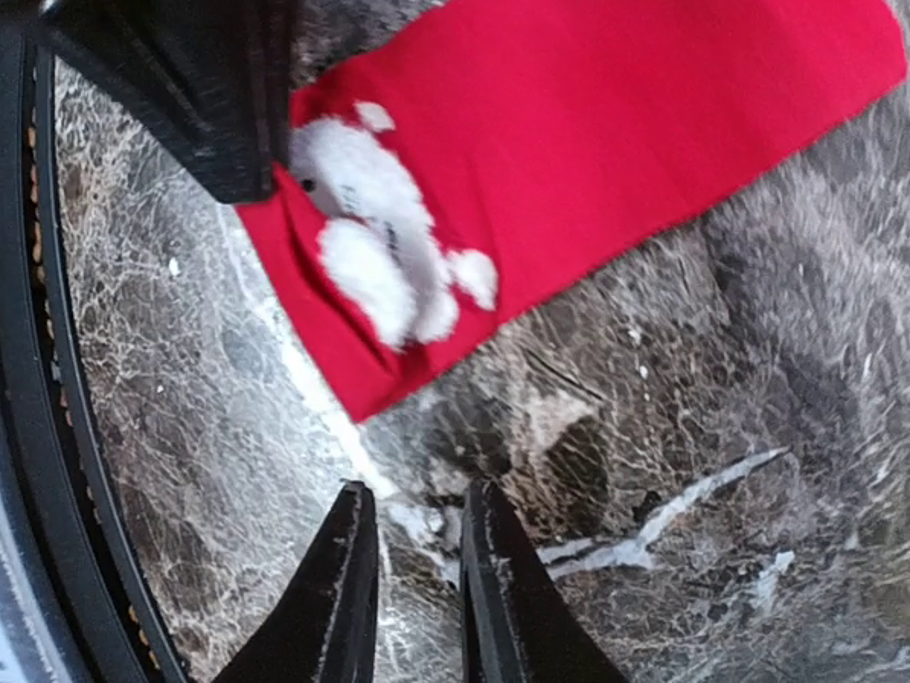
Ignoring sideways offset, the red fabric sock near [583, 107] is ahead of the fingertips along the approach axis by 7.5 cm.
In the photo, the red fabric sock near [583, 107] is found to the right of the gripper.
